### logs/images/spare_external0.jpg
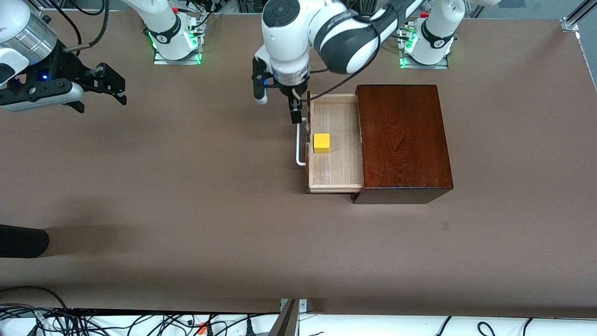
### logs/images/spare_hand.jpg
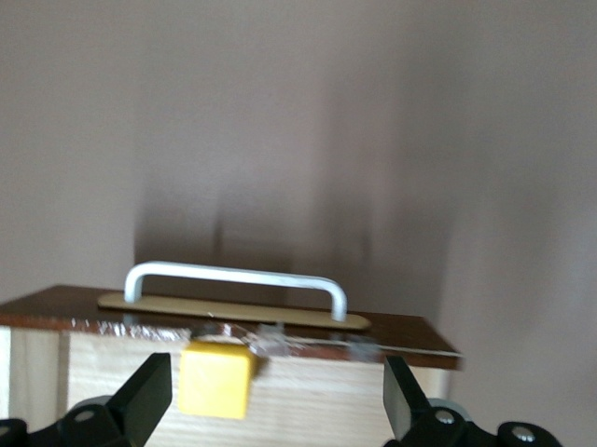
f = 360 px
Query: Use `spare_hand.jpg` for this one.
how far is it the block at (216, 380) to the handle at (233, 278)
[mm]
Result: ~76 millimetres.
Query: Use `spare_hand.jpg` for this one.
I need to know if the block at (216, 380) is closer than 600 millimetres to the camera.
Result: Yep.
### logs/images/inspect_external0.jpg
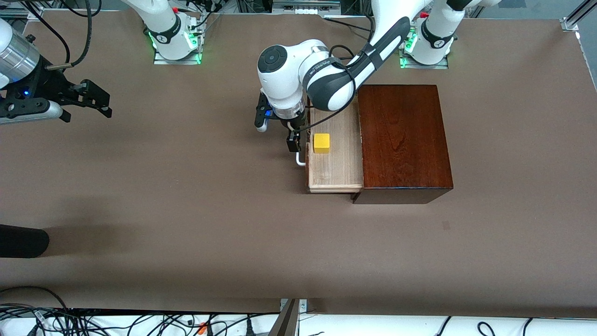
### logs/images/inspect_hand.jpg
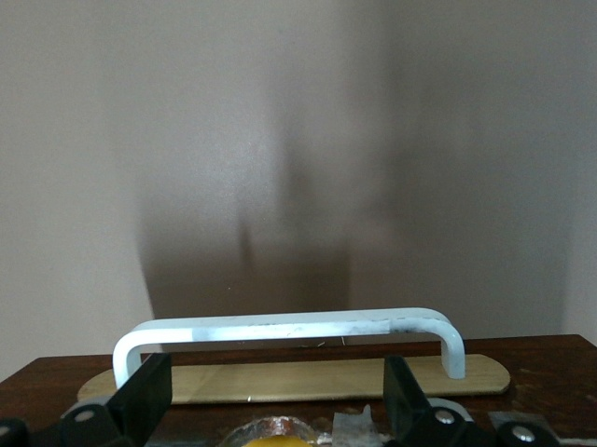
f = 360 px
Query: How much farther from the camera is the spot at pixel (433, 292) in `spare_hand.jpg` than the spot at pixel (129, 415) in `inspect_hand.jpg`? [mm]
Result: 308 millimetres.
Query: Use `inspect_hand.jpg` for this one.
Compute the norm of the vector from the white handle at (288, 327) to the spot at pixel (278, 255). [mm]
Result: ~141 millimetres.
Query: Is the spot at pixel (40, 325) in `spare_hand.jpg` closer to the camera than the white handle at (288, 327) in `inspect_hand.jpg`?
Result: Nope.
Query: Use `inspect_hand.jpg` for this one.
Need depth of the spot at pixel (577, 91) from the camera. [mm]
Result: ~258 millimetres.
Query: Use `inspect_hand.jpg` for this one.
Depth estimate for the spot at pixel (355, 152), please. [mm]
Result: ~280 millimetres.
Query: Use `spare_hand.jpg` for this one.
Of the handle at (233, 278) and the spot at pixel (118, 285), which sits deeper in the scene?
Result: The spot at pixel (118, 285).
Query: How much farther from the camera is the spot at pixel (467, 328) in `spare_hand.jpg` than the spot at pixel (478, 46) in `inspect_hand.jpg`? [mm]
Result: 176 millimetres.
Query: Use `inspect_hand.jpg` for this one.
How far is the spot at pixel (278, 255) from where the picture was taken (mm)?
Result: ~306 millimetres.
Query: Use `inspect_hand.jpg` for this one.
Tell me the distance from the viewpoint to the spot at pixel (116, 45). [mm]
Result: ~269 millimetres.
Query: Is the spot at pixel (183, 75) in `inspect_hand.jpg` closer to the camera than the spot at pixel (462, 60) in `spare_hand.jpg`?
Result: Yep.
